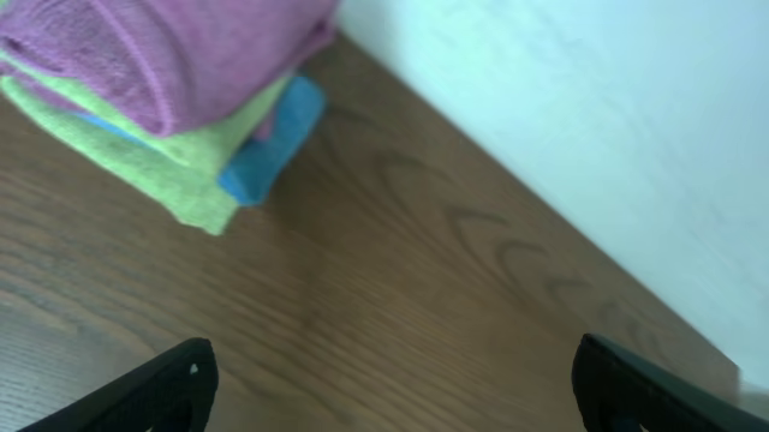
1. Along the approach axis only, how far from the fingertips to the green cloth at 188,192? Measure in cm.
20.3 centimeters
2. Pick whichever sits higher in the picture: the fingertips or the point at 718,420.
The fingertips
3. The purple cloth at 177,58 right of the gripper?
Nope
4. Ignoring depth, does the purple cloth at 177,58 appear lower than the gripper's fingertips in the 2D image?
Nope
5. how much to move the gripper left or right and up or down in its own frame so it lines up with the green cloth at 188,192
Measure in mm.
Left by 152 millimeters, down by 41 millimeters
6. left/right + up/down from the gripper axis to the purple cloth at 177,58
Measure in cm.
Left by 11.8 centimeters, up by 5.7 centimeters
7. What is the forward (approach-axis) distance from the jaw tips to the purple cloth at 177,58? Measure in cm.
16.3 centimeters
